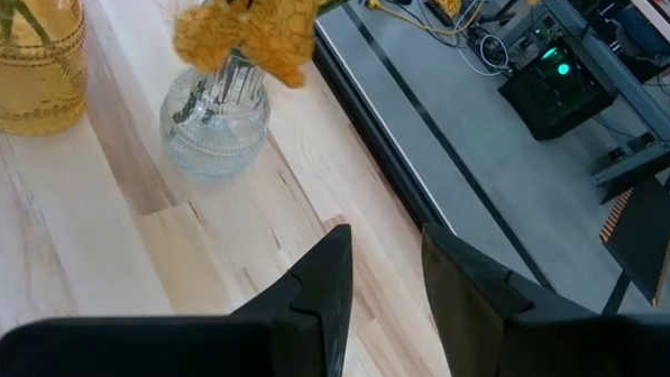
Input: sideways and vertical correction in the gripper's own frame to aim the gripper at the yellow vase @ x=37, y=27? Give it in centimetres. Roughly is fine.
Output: left by 17 centimetres and up by 6 centimetres
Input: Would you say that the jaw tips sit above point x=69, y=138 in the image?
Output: no
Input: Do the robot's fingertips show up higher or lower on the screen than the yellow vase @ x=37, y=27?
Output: lower
